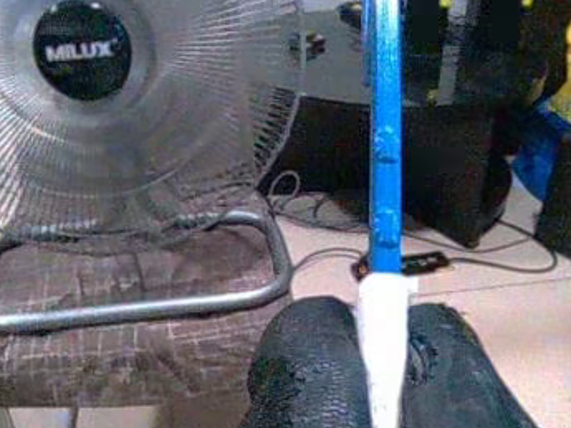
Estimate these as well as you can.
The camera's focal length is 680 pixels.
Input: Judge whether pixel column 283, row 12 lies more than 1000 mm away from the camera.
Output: No
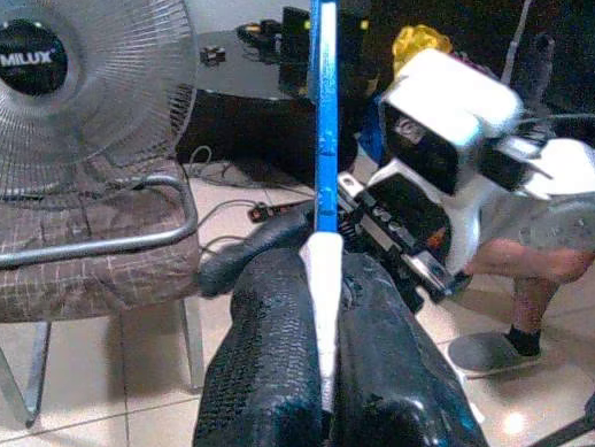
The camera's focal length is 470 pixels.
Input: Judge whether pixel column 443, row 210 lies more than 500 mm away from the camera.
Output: No
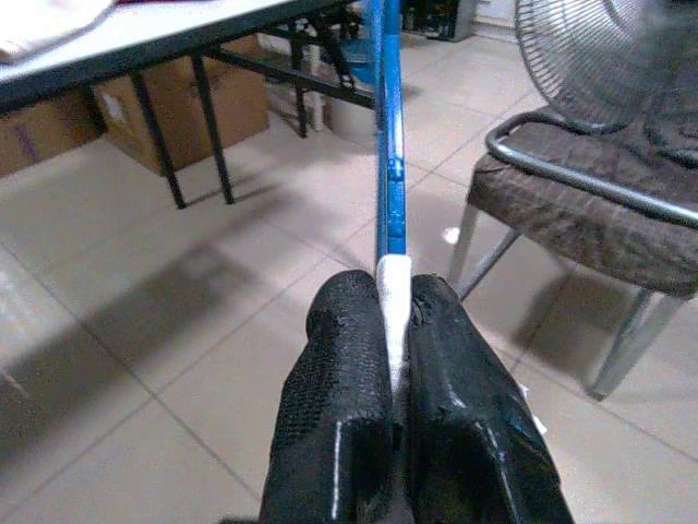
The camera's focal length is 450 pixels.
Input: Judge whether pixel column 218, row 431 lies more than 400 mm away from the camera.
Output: Yes
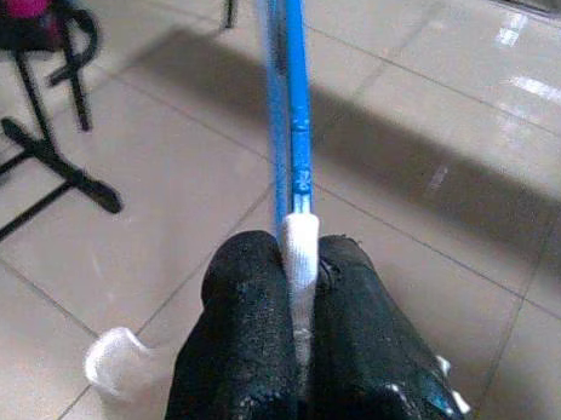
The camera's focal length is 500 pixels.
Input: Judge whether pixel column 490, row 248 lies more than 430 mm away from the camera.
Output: Yes
